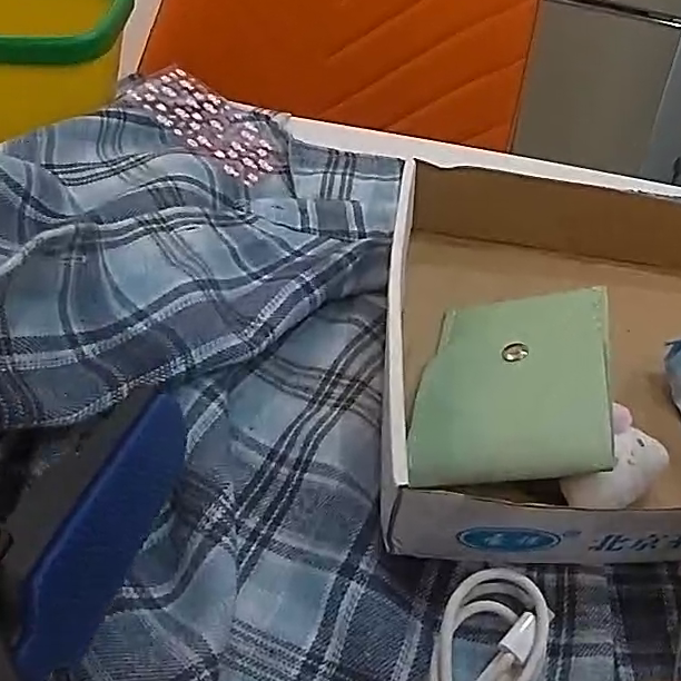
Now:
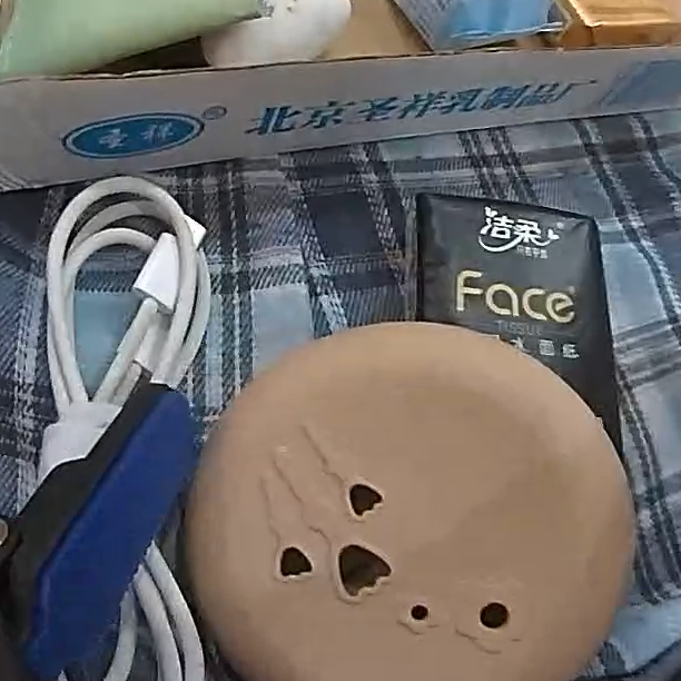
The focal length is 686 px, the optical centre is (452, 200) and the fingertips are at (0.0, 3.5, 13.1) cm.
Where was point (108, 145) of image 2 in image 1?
[489, 542]
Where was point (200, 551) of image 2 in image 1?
out of view
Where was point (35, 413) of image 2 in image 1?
out of view
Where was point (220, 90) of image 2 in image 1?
[579, 521]
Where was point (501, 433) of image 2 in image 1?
out of view
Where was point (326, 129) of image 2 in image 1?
[643, 551]
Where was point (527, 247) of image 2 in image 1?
out of view
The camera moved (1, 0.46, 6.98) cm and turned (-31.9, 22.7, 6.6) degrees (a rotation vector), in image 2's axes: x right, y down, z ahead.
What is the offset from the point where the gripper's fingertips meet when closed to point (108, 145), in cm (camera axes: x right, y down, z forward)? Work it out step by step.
Match in image 1: (489, 542)
Lens distortion: too large to triangulate
Depth ≈ 13.4 cm
Right of the camera ≈ -7.4 cm
Down from the camera ≈ -1.2 cm
From the fingertips = (right, down, depth) - fingertips = (-7.4, -1.2, 13.4) - (0.0, 3.5, 13.1) = (-7.4, -4.7, 0.3) cm
Between the fingers? no
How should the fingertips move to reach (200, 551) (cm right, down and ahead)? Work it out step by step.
Match in image 1: out of view, so can't triangulate
Depth ≈ 10.0 cm
Right of the camera ≈ -4.3 cm
Down from the camera ≈ 6.0 cm
From the fingertips = (right, down, depth) - fingertips = (-4.3, 6.0, 10.0) - (0.0, 3.5, 13.1) = (-4.3, 2.5, -3.1) cm
Between the fingers? maybe
